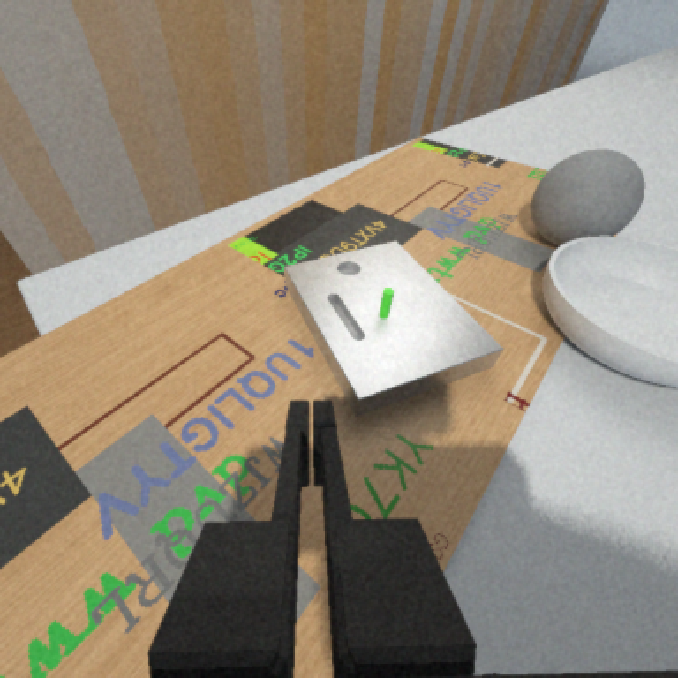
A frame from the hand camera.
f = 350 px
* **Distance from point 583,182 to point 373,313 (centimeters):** 18.2
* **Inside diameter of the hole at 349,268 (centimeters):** 1.7
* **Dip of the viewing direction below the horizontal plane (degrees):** 47
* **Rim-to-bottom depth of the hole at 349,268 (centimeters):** 0.6
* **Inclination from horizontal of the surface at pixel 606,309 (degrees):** 0
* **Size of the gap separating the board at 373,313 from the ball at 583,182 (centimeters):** 11.3
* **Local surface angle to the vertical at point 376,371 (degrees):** 90
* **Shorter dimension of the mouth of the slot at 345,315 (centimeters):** 0.8
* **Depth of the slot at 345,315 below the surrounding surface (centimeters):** 0.8
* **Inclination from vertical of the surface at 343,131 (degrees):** 0
